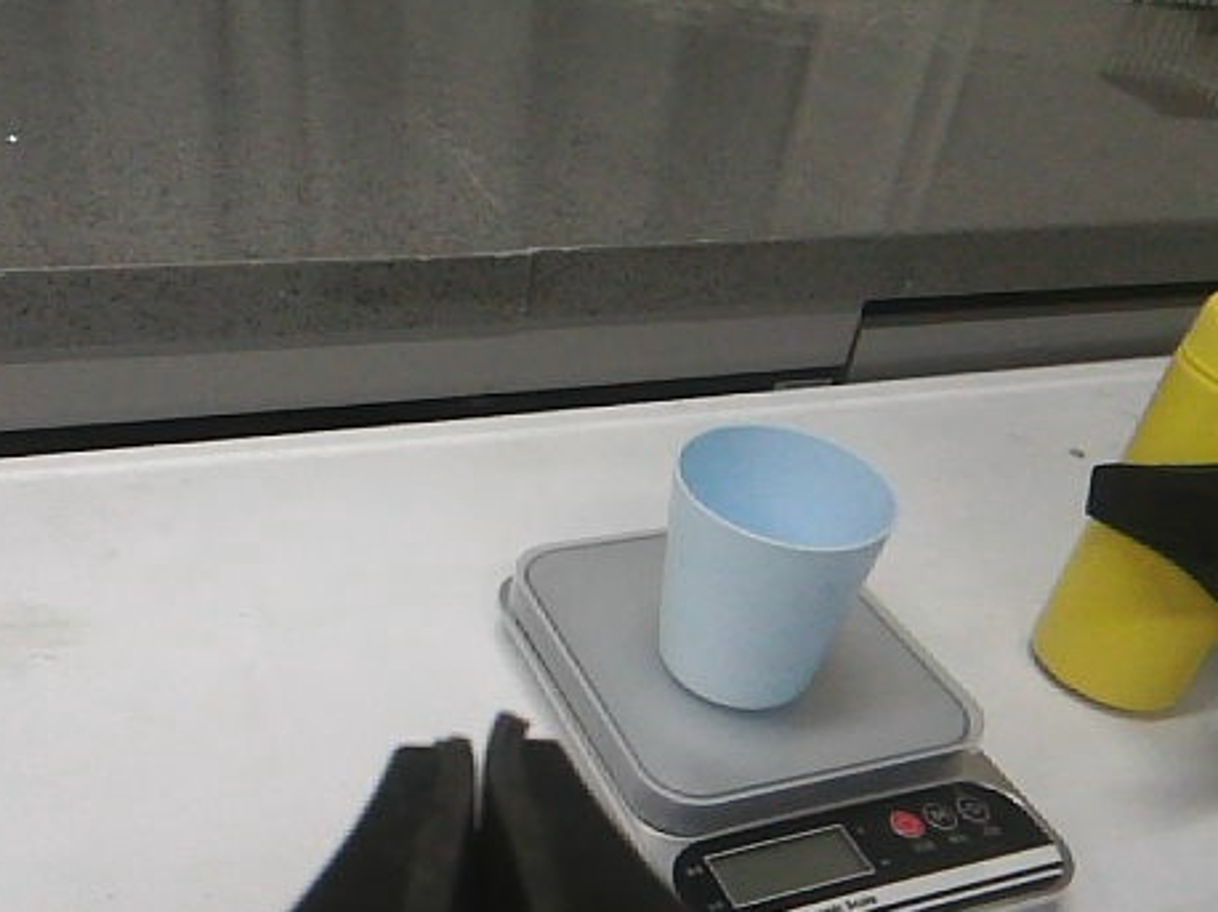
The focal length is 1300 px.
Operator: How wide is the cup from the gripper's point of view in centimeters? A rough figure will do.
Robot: 7 centimeters
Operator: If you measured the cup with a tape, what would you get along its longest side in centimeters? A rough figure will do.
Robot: 10 centimeters
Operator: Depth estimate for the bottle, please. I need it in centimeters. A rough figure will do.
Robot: 52 centimeters
